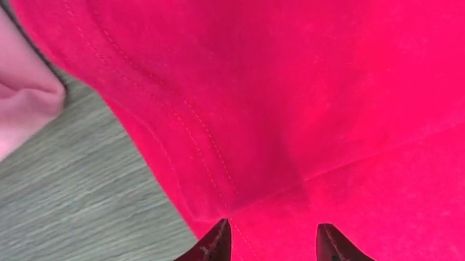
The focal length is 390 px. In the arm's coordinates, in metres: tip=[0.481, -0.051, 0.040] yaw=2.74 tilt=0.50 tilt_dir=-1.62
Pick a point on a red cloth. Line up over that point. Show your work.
Red cloth: pixel (395, 93)
Spot straight below the gripper: (285, 206)
Gap right in the picture ≈ 0.039 m
Gap up in the picture ≈ 0.050 m
Picture right, in the arm's axes = (cos(yaw), sin(yaw)) = (cos(2.74), sin(2.74)) = (-0.920, 0.391)
Picture up, in the arm's axes = (-sin(yaw), cos(yaw)) = (-0.391, -0.920)
Move = gap right * picture right + gap up * picture up = 0.039 * (-0.920, 0.391) + 0.050 * (-0.391, -0.920) = (-0.055, -0.031) m
New position = tip + move = (0.481, -0.051) + (-0.055, -0.031) = (0.426, -0.082) m
Distance to move = sqrt((-0.055)^2 + (-0.031)^2) = 0.063 m
Lined up before moving (within 0.02 m)? 0.063 >= 0.02, so no
